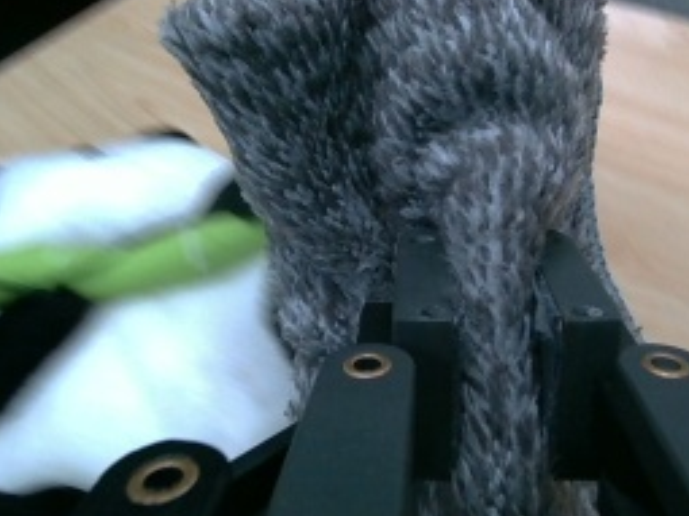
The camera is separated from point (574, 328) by 7.2cm.
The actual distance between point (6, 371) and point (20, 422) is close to 1.6cm.
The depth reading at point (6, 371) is 18.2cm.
